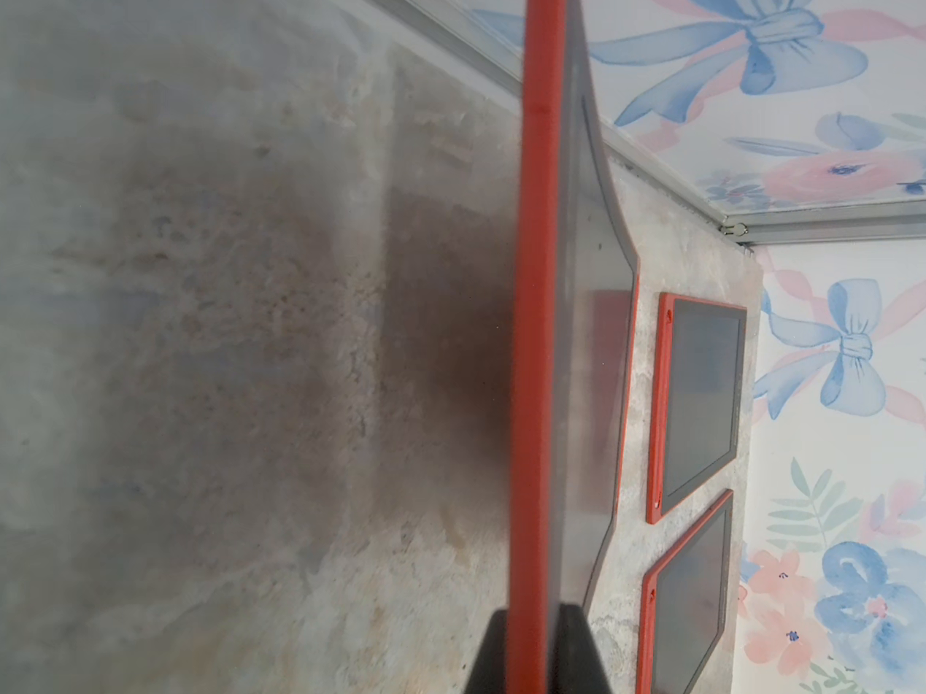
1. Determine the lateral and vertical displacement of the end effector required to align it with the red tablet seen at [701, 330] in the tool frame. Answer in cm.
13.0cm right, 7.1cm down
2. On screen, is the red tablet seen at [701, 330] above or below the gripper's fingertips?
above
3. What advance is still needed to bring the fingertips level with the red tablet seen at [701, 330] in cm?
28.2cm
